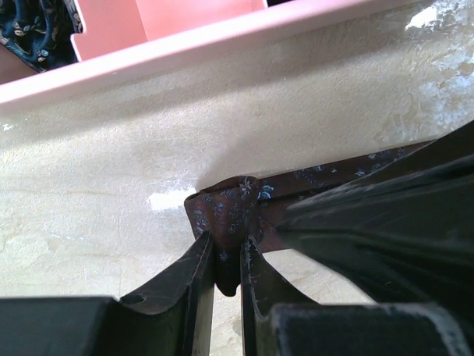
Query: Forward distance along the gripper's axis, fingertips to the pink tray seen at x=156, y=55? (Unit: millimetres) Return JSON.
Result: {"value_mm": 6}
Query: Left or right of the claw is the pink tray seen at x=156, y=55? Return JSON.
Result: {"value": "left"}
